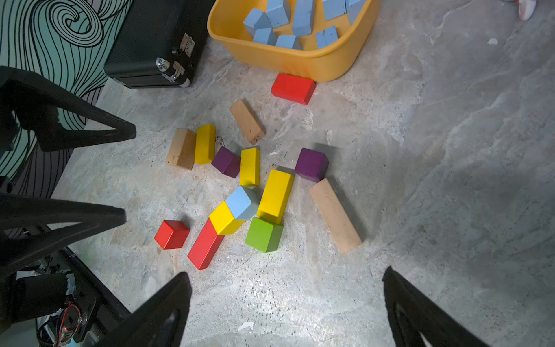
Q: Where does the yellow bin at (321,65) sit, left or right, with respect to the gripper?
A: right
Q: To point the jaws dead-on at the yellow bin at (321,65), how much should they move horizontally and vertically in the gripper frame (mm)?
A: 44 to the right, 89 up
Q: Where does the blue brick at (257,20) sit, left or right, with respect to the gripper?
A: left
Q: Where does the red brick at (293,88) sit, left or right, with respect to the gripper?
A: right
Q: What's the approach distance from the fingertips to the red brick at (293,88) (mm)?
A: 235
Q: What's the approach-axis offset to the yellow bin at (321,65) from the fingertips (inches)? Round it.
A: 8
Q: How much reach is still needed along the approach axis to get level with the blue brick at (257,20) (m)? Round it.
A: 0.32
